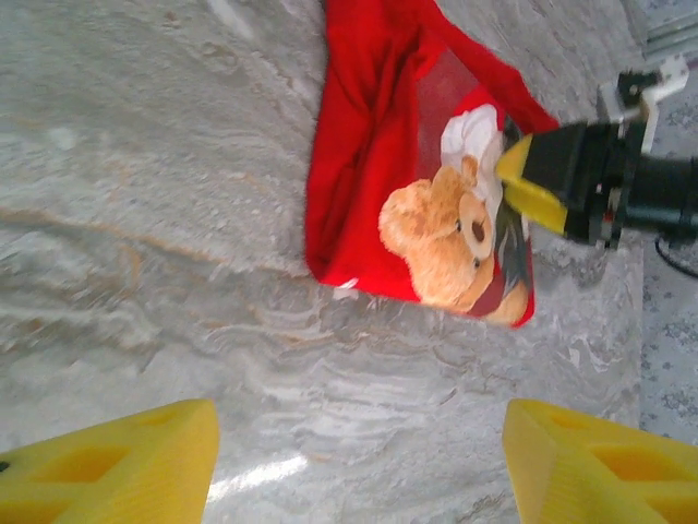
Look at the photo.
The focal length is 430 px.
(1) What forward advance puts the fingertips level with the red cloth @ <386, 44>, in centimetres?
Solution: 25.2 centimetres
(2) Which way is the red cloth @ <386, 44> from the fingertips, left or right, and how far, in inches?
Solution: Right 0.7 inches
